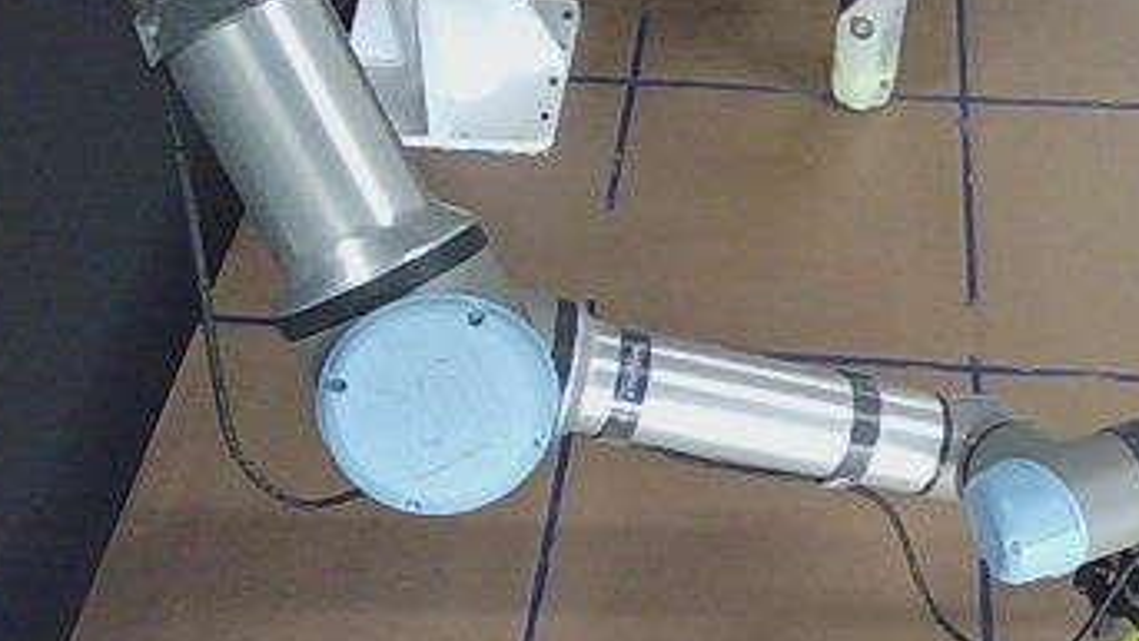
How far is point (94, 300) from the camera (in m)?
1.235
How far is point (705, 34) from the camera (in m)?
1.537
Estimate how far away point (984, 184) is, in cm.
139.1
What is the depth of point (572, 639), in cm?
107.2
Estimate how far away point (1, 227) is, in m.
1.061
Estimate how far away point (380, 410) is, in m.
0.597
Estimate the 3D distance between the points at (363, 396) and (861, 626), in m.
0.600
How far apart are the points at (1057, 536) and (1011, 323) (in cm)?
56.2
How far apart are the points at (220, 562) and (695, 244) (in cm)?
57.4
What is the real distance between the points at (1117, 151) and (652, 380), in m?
0.839
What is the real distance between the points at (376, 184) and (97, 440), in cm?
84.2
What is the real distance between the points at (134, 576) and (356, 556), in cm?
19.8
